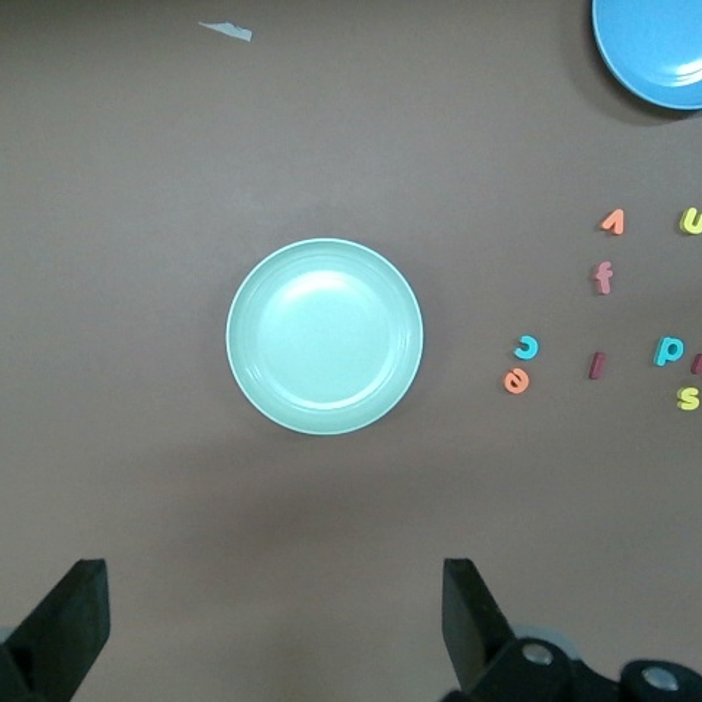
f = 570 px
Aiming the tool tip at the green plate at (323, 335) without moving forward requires 0.021 m right and 0.047 m up.
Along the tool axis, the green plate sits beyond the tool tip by 0.429 m.
